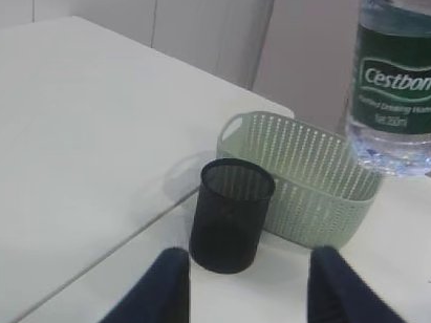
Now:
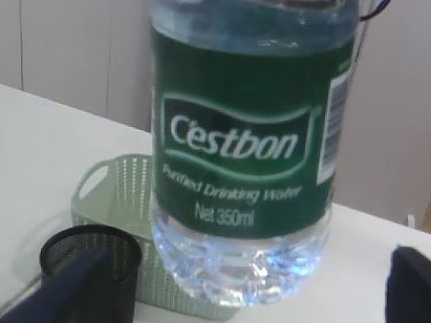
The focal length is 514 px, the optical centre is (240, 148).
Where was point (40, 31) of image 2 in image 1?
[170, 0]
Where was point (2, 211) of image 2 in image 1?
[153, 145]
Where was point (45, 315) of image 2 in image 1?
on the gripper
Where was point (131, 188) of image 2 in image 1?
[257, 139]
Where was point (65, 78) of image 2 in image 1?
[184, 43]
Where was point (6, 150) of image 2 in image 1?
[152, 98]
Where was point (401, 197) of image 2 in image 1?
out of view
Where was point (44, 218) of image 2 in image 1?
[185, 155]
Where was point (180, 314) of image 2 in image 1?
[294, 242]
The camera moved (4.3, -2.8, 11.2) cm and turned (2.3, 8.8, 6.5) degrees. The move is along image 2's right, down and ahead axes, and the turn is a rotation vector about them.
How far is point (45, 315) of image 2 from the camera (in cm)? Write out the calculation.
In image 1: it moves with the camera, so can't triangulate
Depth by eye: about 8.8 cm
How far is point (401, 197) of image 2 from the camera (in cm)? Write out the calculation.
In image 1: out of view, so can't triangulate
Depth by eye: about 192.3 cm
